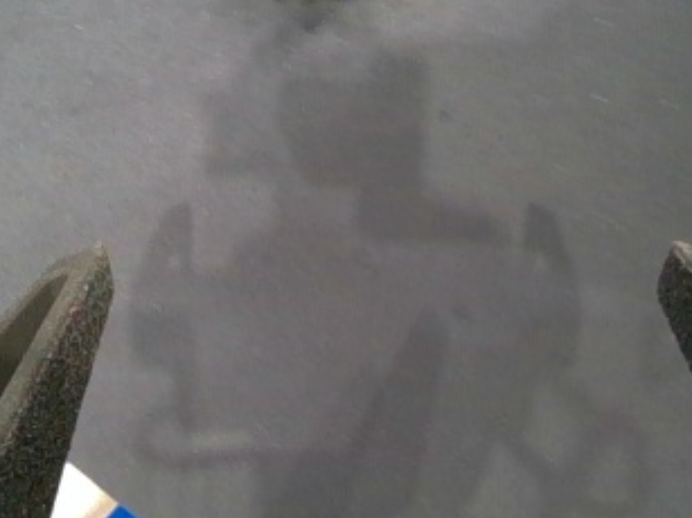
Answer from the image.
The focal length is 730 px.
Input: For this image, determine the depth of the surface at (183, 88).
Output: 8in.
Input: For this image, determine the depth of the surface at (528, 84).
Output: 8in.
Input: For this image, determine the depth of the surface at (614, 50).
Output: 8in.
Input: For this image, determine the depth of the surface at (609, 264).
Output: 8in.
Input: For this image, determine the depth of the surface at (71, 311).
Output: 4in.
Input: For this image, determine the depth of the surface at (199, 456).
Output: 9in.
